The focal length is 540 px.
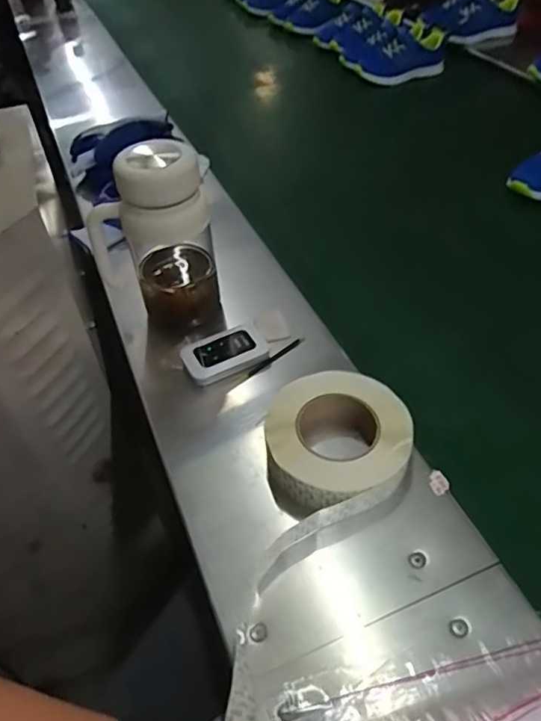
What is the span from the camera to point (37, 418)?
67.2 cm

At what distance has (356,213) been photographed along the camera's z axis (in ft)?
3.79

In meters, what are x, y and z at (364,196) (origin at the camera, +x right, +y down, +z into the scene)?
(0.199, -0.349, 1.160)

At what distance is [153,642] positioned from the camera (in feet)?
1.71

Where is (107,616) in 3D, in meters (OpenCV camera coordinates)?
(-0.311, 0.489, 1.025)

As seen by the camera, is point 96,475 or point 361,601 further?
point 96,475

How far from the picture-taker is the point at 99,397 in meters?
0.76

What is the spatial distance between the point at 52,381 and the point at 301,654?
0.43m

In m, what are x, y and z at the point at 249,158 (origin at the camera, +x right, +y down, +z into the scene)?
(-0.049, -0.450, 1.217)

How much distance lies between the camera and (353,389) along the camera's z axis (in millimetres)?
550

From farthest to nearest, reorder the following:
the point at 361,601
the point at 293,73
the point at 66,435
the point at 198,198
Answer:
the point at 293,73 > the point at 66,435 > the point at 198,198 > the point at 361,601

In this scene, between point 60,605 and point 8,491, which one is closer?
point 8,491

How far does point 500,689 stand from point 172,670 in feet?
0.94

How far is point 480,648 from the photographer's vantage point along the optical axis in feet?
1.38

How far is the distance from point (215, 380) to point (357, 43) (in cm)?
111.6

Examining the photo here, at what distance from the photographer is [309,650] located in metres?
0.42

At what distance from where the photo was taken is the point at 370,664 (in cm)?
41.5

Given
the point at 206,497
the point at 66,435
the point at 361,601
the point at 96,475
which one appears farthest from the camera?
the point at 96,475

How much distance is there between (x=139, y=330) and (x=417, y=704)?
538 mm

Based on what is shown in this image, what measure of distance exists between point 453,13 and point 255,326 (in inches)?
46.18

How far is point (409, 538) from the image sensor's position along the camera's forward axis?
488mm

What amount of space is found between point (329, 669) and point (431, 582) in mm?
113

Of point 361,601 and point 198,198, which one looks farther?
point 198,198
